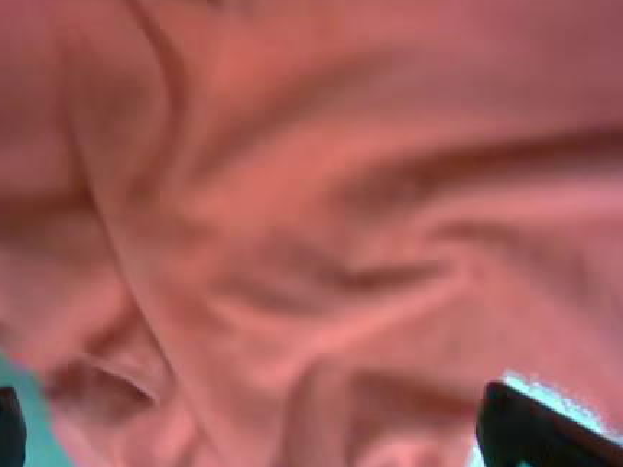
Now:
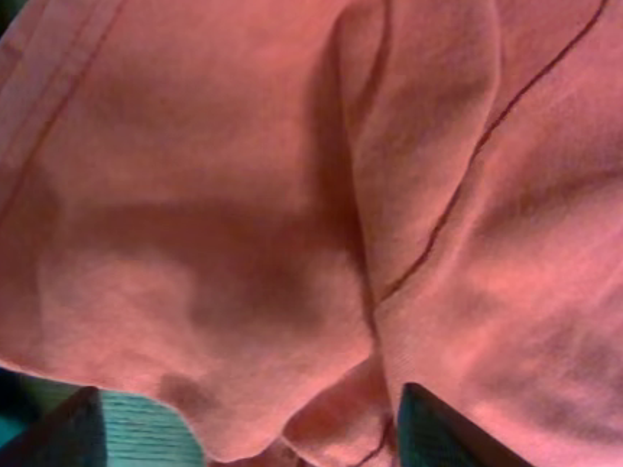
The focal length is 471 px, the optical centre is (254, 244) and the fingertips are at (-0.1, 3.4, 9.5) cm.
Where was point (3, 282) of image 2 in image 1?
out of view
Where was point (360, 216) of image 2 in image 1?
[90, 187]
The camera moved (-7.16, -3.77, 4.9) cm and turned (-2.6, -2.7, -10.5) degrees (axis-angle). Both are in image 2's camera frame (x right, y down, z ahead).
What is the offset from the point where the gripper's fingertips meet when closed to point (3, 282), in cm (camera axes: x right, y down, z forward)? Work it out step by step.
In image 1: out of view, so can't triangulate
Depth ≈ 12.9 cm
Right of the camera = (x - centre x) × depth / focal length = (3 - 254) × 12.9 / 471 = -6.9 cm
Down from the camera = (y - centre y) × depth / focal length = (282 - 244) × 12.9 / 471 = 1.0 cm
Offset = (right, down, depth) - fingertips = (-6.9, 1.0, 12.9) - (-0.1, 3.4, 9.5) = (-6.8, -2.4, 3.4) cm
Between the fingers? no
